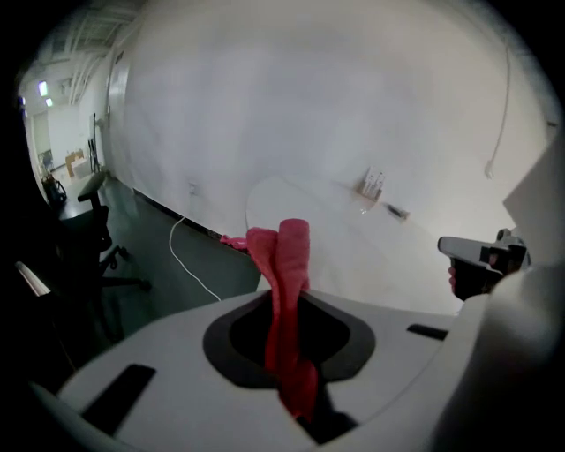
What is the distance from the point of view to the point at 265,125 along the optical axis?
52.4cm

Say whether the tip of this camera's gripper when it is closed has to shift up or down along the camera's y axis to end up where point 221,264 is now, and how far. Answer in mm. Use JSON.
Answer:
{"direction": "down", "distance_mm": 233}

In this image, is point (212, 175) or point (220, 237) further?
point (220, 237)

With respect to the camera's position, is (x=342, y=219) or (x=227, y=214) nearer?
(x=342, y=219)

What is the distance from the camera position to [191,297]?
0.73 meters

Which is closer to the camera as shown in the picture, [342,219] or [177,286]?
[342,219]

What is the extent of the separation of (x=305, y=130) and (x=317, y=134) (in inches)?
2.10

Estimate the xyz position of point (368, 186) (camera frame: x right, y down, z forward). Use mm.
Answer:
(391, -180, 537)

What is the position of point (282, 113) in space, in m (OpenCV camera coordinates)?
(-0.002, -0.492, 0.479)

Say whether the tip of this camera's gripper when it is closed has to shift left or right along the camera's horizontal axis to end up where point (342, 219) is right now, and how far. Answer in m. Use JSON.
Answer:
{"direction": "right", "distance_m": 0.249}

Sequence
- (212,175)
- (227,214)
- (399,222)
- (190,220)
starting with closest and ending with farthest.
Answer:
(399,222)
(212,175)
(227,214)
(190,220)

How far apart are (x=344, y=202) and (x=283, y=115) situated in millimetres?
465

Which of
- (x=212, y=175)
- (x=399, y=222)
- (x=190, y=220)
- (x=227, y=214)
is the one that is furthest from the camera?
(x=190, y=220)

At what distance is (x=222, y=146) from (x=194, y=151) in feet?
0.73

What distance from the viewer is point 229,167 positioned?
67.6cm

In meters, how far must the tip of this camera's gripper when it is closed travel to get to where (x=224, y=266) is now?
0.94

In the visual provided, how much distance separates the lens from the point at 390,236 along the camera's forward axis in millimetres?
525

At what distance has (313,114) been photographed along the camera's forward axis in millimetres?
455

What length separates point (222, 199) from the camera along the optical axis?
2.626ft

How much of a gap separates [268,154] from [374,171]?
50.1 cm

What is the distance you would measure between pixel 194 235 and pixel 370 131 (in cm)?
135.8

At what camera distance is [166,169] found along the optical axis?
2.599ft

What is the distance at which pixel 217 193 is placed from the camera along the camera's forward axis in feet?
2.59

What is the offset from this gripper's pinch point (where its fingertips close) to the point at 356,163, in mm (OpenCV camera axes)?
(316, -331, 409)

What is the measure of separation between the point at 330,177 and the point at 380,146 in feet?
0.87

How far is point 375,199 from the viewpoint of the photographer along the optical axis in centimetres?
54.3

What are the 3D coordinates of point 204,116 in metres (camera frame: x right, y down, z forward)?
(-0.433, -0.603, 0.541)
